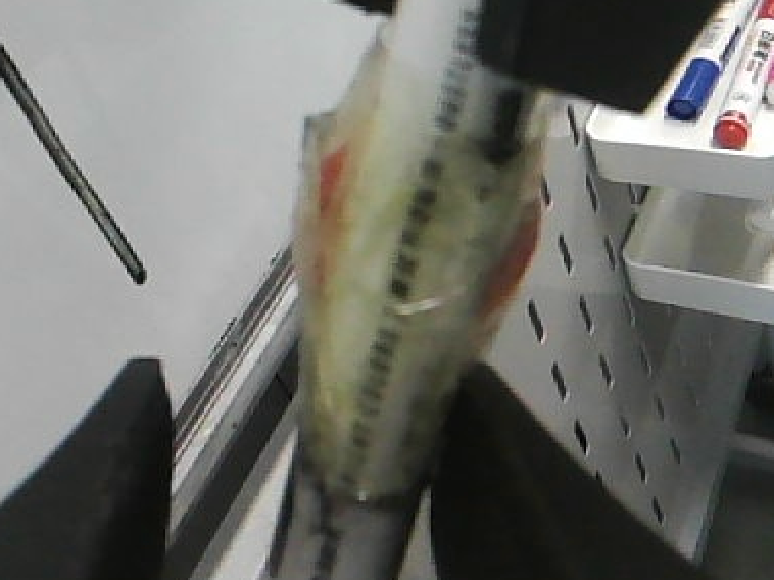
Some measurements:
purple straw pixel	no purple straw in this image
fingertip-to-taped white marker pen near (399, 311) lateral offset	right by 0.4 in
